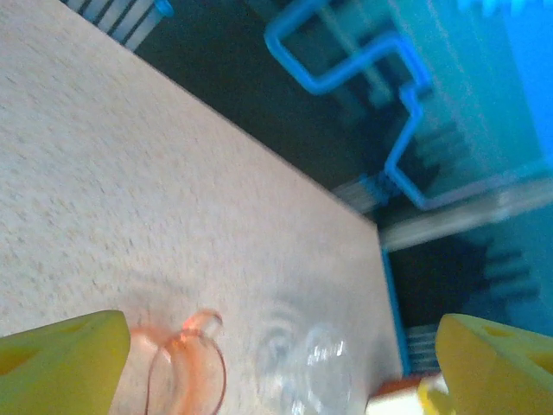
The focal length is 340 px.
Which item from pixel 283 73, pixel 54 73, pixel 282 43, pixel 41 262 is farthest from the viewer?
pixel 283 73

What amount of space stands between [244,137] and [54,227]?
1.170 ft

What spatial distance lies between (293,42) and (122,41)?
0.23 meters

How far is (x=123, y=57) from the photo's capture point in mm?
444

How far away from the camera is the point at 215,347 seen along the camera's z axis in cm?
39.6

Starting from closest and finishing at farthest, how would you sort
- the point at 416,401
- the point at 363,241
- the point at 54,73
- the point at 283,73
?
the point at 54,73, the point at 283,73, the point at 416,401, the point at 363,241

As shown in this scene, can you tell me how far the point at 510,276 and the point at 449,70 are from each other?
501mm

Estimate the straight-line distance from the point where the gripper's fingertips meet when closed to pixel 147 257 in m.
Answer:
0.31

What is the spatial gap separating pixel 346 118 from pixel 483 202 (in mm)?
466

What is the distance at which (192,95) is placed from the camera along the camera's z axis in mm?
527

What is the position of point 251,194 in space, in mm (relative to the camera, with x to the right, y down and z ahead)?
(-42, -20, 553)

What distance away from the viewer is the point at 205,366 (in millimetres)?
377

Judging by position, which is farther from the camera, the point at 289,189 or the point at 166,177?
the point at 289,189

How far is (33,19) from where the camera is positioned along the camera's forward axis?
1.194ft

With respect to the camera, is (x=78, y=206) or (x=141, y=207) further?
(x=141, y=207)

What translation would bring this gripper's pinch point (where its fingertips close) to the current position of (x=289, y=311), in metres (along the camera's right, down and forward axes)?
(0.018, 0.129, 0.430)

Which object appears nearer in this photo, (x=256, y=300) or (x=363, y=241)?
(x=256, y=300)

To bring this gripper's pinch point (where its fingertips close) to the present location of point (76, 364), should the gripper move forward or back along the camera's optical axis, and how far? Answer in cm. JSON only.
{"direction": "back", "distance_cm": 2.1}

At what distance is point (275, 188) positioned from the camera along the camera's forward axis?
0.61 meters

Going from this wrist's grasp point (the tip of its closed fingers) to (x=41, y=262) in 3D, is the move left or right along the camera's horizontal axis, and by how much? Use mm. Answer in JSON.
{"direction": "left", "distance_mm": 206}

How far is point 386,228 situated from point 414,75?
0.51 metres

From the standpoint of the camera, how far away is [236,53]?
0.47m

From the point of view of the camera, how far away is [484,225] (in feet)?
2.67

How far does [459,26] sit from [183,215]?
0.44m

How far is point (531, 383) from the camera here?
60 mm

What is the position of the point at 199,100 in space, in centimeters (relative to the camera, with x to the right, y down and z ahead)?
(-12.3, -16.9, 53.6)

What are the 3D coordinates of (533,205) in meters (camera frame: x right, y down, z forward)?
(0.581, -0.004, 0.752)
